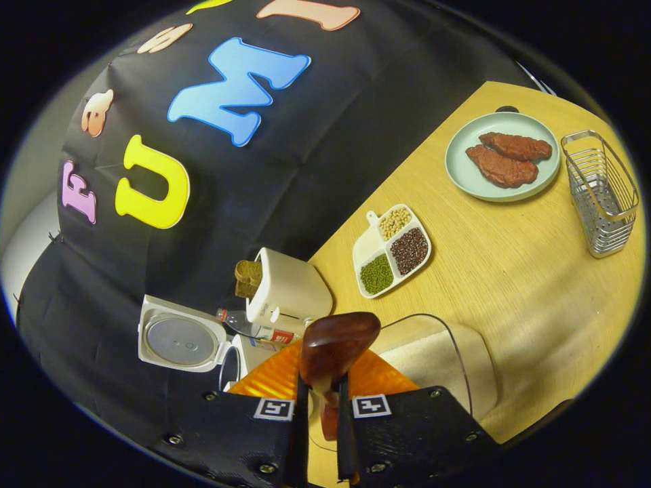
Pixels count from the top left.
**In three-dimensional space, how far apart are the spot at pixel [327, 285] and the spot at pixel [485, 266]? (Unit: inches)**
around 14.3 inches

**Need the closer of the spot at pixel [485, 266] and the spot at pixel [405, 221] to the camera.**
the spot at pixel [485, 266]

**Can you tell how much farther the camera is from the spot at pixel [284, 177] than from the spot at pixel [470, 116]? (Unit: inches)**
around 9.3 inches

